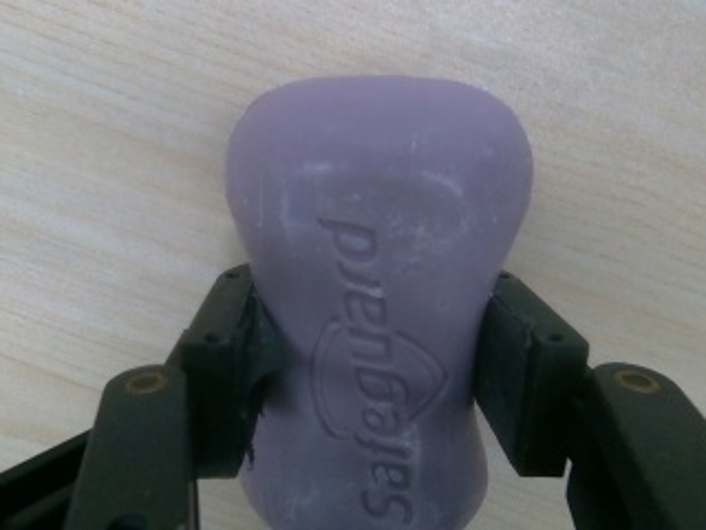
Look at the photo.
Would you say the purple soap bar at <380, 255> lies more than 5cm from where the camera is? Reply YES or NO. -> YES
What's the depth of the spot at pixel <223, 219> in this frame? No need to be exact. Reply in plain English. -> The camera's distance to the spot at pixel <223, 219> comes out to 10cm.
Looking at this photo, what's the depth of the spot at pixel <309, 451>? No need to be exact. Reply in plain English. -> The camera's distance to the spot at pixel <309, 451> comes out to 8cm.
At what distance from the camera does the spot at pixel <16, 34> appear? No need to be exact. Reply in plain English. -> The spot at pixel <16, 34> sits 9cm from the camera.
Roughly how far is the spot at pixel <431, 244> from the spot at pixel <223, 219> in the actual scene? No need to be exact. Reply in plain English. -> Measured point to point, the spot at pixel <431, 244> and the spot at pixel <223, 219> are 5cm apart.
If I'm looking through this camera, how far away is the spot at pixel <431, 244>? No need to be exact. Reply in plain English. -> The distance from the camera to the spot at pixel <431, 244> is 7cm.
